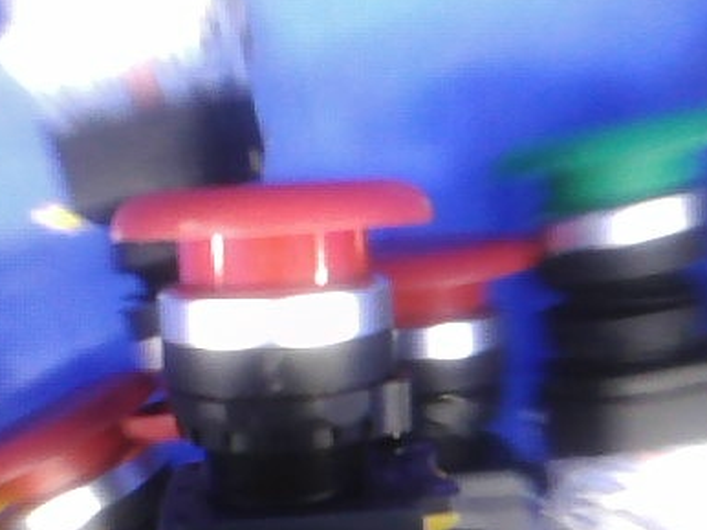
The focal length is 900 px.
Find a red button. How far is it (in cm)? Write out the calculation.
Pixel: (77, 441)
Endpoints: (44, 416), (81, 483)
Span in pixels = sqrt((81 - 44)^2 + (483 - 416)^2) = 77 px
Physical span ≈ 1.4 cm
Depth = focal length * physical span / span in pixels = 900 * 1.4 / 77 = 16.4 cm
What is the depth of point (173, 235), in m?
0.10
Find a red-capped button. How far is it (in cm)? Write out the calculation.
Pixel: (255, 237)
Endpoints: (271, 185), (273, 290)
Span in pixels = sqrt((273 - 271)^2 + (290 - 185)^2) = 105 px
Physical span ≈ 1.2 cm
Depth = focal length * physical span / span in pixels = 900 * 1.2 / 105 = 10.3 cm
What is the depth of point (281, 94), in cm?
18.6
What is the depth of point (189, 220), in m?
0.10
